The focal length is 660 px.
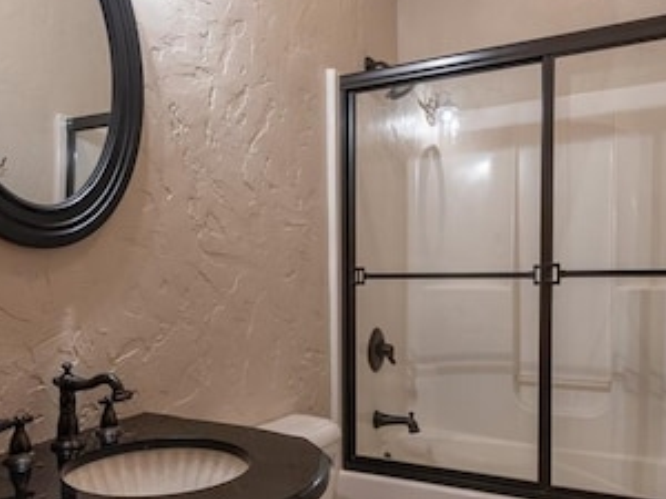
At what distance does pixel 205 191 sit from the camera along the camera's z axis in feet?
5.41

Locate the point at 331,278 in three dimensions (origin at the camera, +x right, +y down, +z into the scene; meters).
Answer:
(-0.01, 0.10, 2.24)

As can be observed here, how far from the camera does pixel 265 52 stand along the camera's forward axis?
6.37ft

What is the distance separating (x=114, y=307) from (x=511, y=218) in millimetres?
1685

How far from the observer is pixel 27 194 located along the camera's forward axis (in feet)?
3.95

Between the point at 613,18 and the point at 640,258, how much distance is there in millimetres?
898

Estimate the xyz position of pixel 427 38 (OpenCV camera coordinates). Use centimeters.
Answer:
(39, -88, 285)

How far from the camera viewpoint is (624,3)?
2.55 meters

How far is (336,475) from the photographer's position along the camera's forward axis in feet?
6.65

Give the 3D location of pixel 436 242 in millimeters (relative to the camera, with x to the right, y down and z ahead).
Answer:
(409, -22, 2664)

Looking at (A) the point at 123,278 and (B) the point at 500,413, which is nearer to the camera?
(A) the point at 123,278

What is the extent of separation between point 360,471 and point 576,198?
1283 millimetres

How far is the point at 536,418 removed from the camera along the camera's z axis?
7.74ft

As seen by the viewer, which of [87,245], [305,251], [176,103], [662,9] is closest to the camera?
[87,245]

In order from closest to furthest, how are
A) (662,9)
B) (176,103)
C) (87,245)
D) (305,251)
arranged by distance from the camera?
(87,245) → (176,103) → (305,251) → (662,9)

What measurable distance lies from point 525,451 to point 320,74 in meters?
1.48

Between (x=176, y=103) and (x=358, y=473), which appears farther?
(x=358, y=473)

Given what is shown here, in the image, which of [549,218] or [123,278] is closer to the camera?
[123,278]

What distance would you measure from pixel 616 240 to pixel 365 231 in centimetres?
92

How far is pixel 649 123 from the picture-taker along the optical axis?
2431mm

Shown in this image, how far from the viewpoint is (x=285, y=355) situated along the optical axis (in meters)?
1.97

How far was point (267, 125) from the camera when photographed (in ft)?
6.33

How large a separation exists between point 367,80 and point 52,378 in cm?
150
